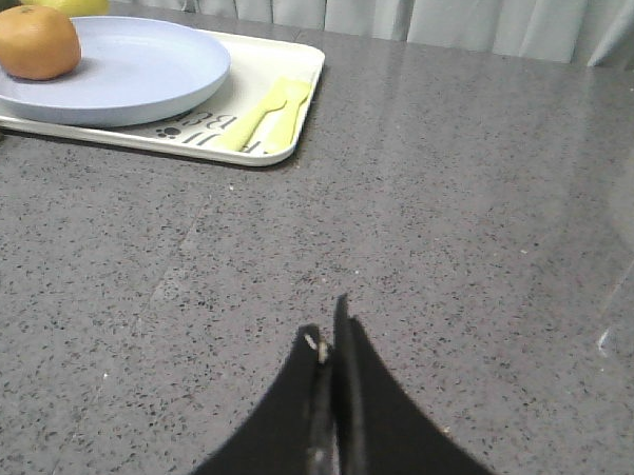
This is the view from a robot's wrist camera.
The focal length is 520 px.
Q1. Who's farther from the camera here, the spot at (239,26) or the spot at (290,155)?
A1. the spot at (239,26)

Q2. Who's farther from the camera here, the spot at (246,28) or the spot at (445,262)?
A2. the spot at (246,28)

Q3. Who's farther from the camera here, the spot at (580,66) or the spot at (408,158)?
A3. the spot at (580,66)

